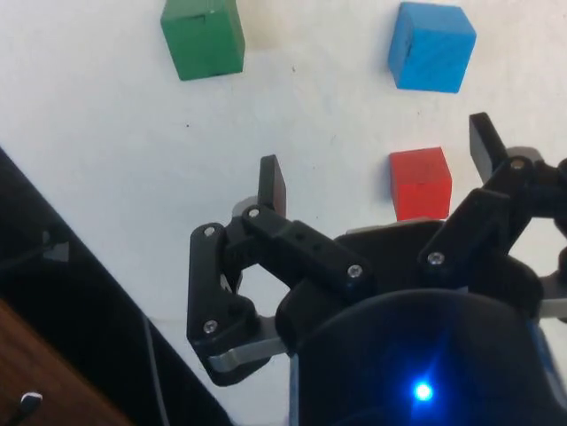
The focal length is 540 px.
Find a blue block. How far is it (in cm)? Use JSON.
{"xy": [434, 39], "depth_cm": 39.4}
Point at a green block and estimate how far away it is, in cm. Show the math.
Location: (204, 35)
Endpoints: (166, 41), (241, 30)
Size in the image = sqrt((241 - 166)**2 + (41 - 30)**2) = 76 px
Physical size ~ 5.7 cm
Distance from the camera = focal length * physical size / size in the image = 540 * 5.7 / 76 = 40.5 cm
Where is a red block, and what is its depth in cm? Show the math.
Location: (422, 182)
Endpoints: (392, 185), (451, 182)
Size in the image = sqrt((451 - 392)**2 + (185 - 182)**2) = 59 px
Physical size ~ 5.3 cm
Distance from the camera = focal length * physical size / size in the image = 540 * 5.3 / 59 = 48.5 cm
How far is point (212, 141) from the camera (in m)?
0.516
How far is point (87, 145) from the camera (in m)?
0.520
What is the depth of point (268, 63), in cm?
46.1
